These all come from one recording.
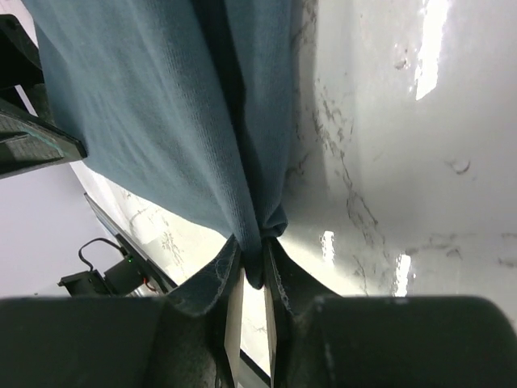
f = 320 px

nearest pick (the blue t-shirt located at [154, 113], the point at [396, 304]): the point at [396, 304]
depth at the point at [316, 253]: 0.145 m
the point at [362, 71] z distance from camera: 0.083 m
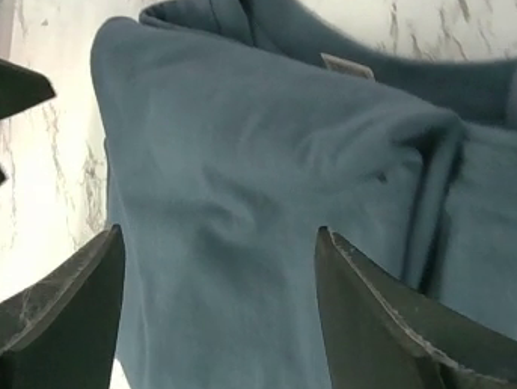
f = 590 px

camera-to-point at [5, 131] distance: 0.539 m
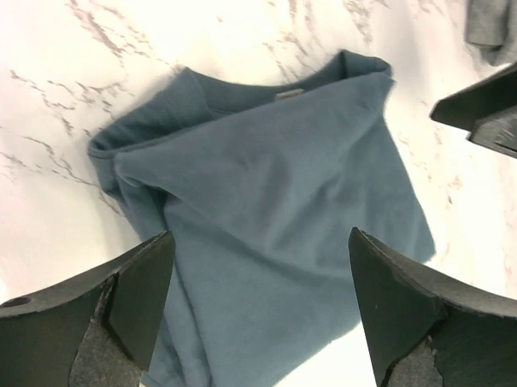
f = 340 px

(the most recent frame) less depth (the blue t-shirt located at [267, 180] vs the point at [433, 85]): the blue t-shirt located at [267, 180]
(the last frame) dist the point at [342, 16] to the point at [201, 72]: 0.153 m
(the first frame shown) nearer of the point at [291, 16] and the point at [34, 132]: the point at [291, 16]
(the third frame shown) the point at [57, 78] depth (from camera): 0.184 m
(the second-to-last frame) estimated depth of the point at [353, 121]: 0.178 m
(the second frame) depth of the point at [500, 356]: 0.075 m
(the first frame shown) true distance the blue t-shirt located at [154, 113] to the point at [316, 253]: 0.101 m
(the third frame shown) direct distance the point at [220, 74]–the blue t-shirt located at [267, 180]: 0.088 m
